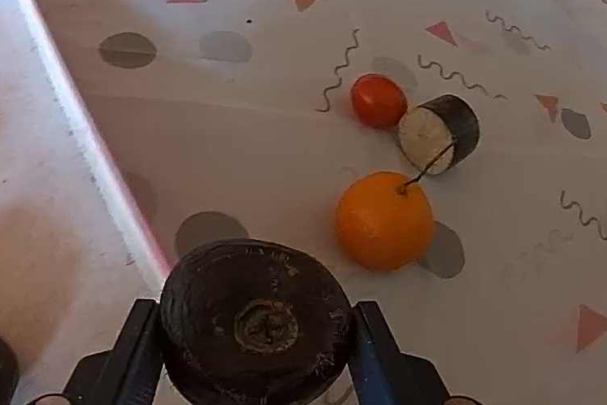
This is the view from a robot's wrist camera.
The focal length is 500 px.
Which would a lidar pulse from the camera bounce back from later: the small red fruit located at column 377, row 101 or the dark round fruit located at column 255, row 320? the small red fruit
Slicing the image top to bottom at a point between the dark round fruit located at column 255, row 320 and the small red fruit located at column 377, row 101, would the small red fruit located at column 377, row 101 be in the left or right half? right
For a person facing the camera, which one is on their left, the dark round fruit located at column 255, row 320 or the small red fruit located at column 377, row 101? the small red fruit
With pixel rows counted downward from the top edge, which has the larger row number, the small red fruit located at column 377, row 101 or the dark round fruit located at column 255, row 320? the dark round fruit
